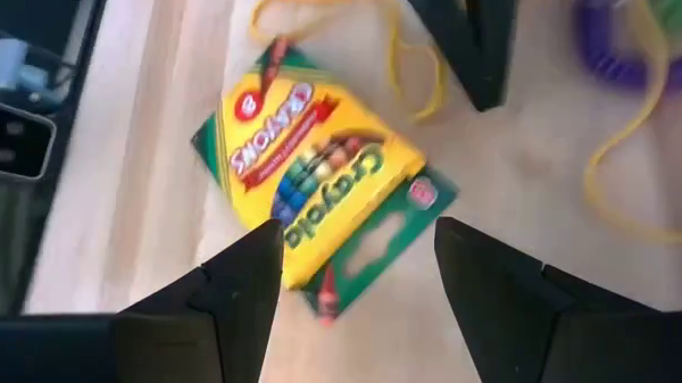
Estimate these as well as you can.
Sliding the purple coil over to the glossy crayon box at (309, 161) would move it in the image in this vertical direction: down.
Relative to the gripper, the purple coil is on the right.
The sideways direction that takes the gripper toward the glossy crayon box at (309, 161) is left.
